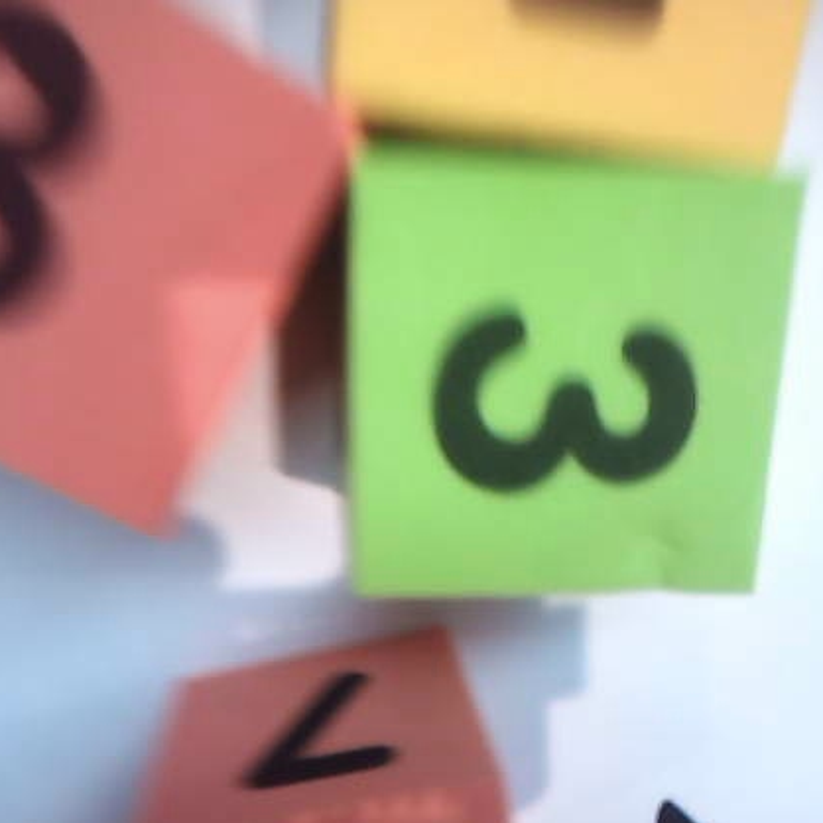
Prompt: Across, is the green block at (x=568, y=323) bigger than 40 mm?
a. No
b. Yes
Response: b. Yes

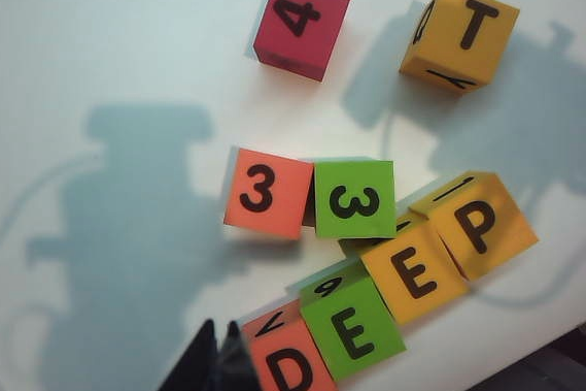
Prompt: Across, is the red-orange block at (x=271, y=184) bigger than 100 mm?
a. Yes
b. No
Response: b. No

